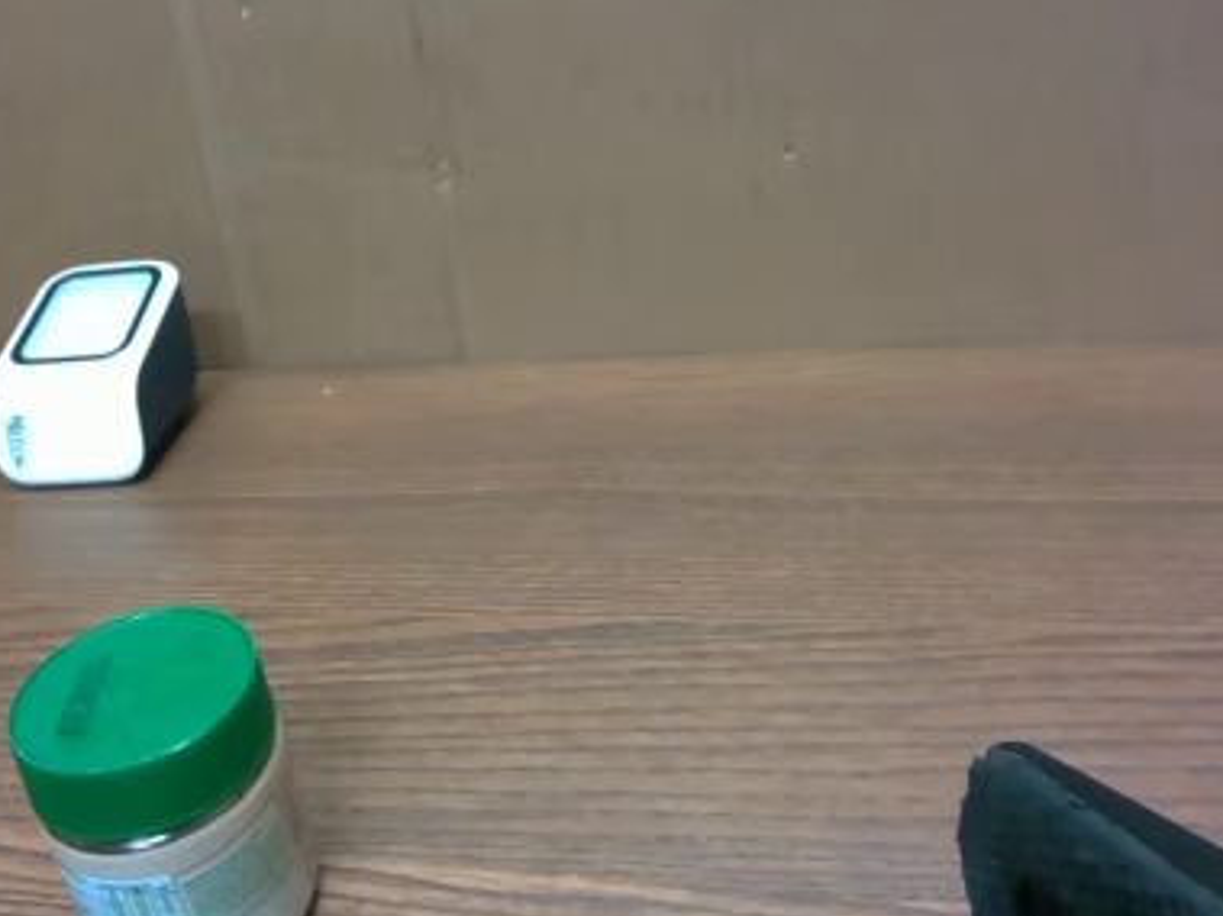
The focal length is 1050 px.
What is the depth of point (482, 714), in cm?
37.2
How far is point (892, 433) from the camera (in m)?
0.512
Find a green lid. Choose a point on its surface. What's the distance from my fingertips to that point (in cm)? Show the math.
Where the fingertips would meet: pixel (462, 792), depth ≈ 9.5 cm
Green lid: pixel (140, 717), depth ≈ 26.3 cm
Ahead = object depth − fingertip depth = 26.3 − 9.5 = 16.8 cm
Right of the fingertips ≈ -8.2 cm
Down from the fingertips ≈ 4.3 cm
Total distance = √(ahead² + right² + down²) = √(16.8² + (-8.2)² + 4.3²) = 19.2 cm
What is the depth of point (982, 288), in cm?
57.2
